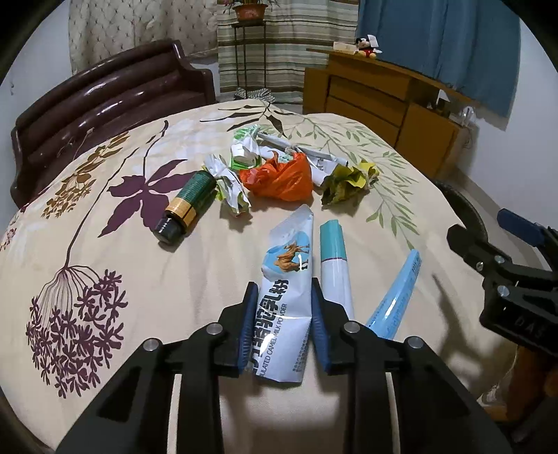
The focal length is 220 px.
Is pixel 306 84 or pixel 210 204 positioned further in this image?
pixel 306 84

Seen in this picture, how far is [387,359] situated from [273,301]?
0.06 meters

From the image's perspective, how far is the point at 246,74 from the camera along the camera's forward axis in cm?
165.0

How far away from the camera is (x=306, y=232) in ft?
0.40

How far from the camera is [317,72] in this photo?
135.0cm

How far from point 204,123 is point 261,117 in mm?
105

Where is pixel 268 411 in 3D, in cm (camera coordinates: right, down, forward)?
(-0.7, 9.4, 8.5)

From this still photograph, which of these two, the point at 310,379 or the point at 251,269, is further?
the point at 251,269

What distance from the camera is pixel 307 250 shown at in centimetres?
11.7

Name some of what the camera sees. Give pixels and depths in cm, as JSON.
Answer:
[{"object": "teal-capped white tube", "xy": [334, 269], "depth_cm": 13.3}, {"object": "orange plastic bag", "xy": [279, 176], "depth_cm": 16.5}, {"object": "floral cream bedspread", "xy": [105, 279], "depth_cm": 12.6}, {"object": "flat white-and-blue camel-milk-powder sachet", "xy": [287, 293], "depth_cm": 10.5}, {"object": "pale blue strip", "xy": [398, 297], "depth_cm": 11.6}, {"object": "dark green bottle", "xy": [187, 206], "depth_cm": 15.5}]

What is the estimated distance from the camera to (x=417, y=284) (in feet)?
0.44

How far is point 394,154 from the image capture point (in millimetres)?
242

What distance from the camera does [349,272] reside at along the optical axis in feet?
0.46

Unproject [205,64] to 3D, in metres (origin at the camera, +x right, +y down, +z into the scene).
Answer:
(-0.831, -1.832, 1.653)

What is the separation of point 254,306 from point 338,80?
170.1 centimetres

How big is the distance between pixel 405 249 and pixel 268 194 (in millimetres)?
122

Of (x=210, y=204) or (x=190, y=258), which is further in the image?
(x=210, y=204)

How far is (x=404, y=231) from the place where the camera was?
165mm
